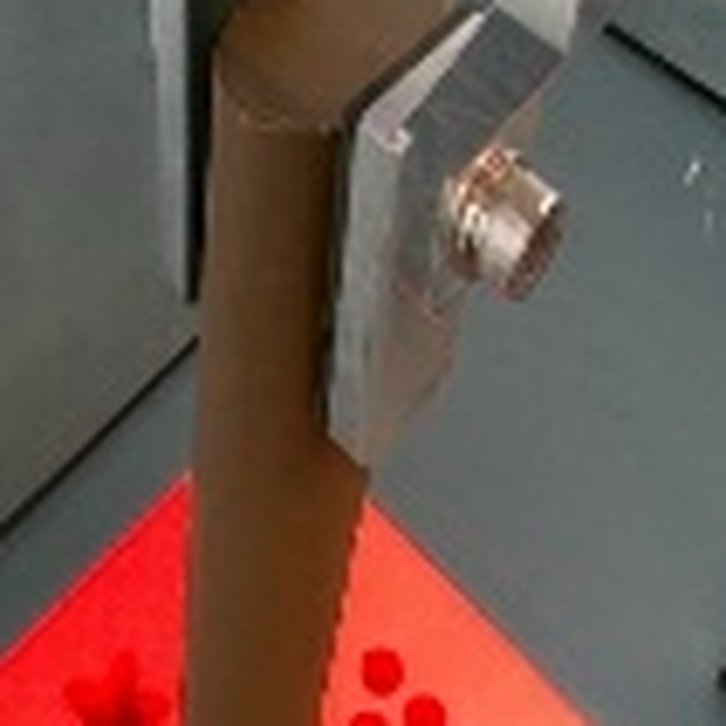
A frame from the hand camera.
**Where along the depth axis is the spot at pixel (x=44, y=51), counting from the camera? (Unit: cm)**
46.5 cm

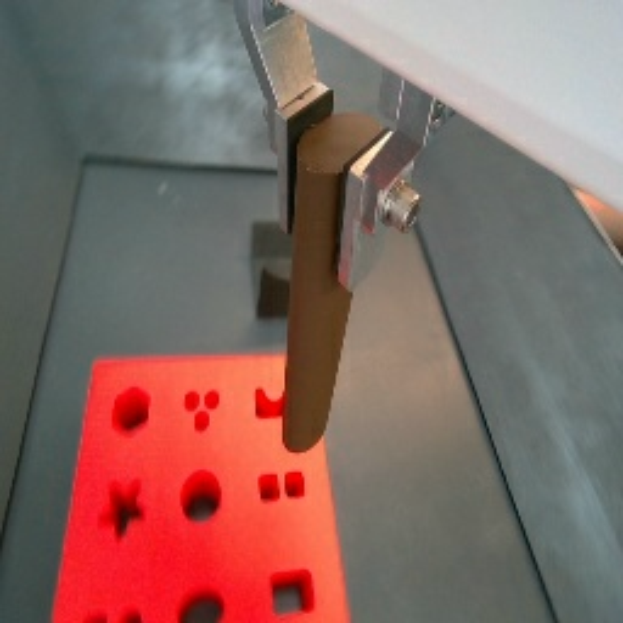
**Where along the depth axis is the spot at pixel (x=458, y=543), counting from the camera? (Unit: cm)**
42.2 cm

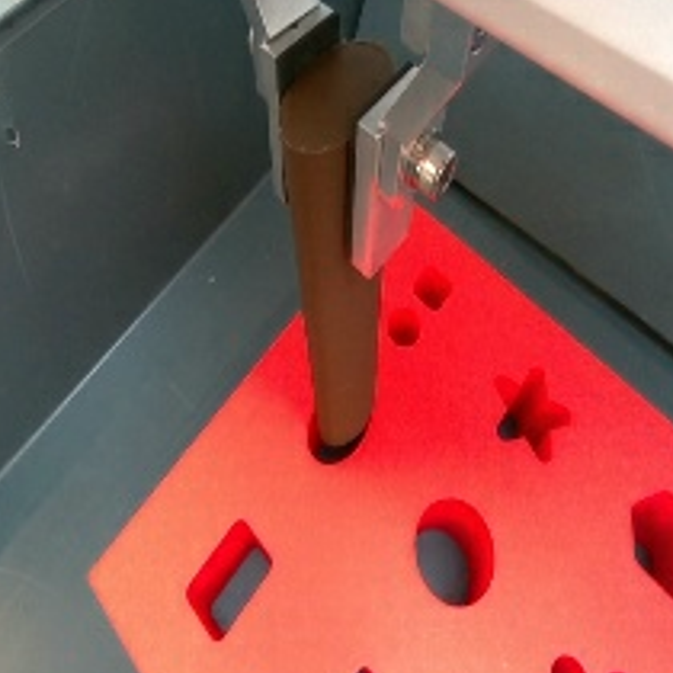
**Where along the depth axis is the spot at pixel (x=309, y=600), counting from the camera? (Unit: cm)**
22.3 cm

